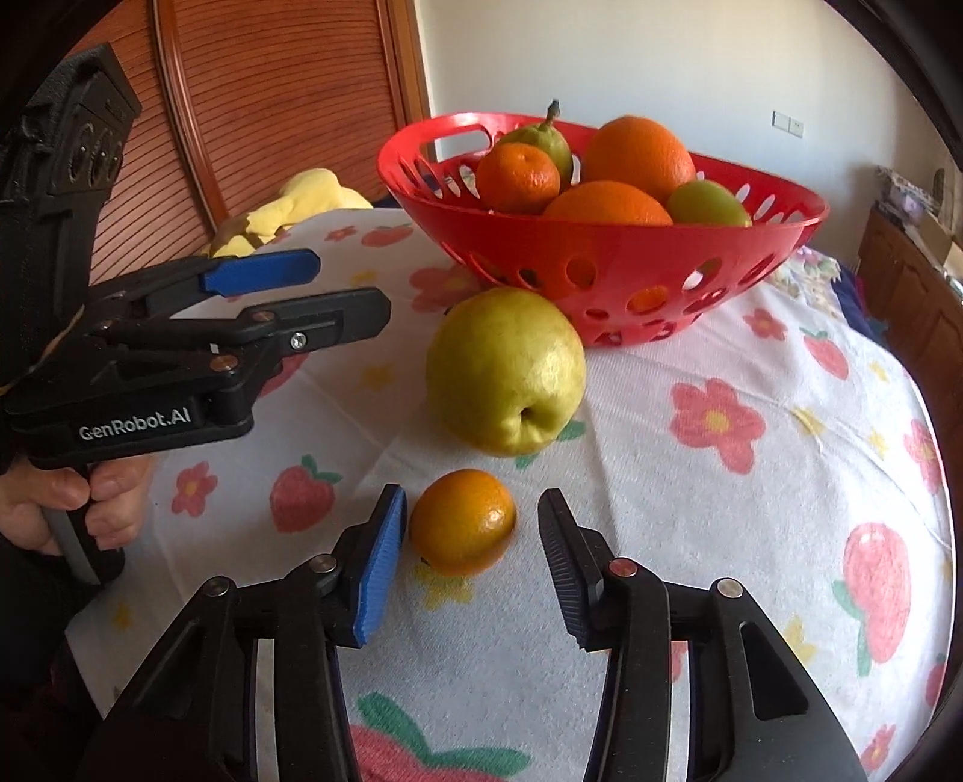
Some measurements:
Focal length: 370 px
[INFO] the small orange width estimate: 3.5 cm
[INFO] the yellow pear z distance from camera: 11.1 cm
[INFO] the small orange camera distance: 10.5 cm
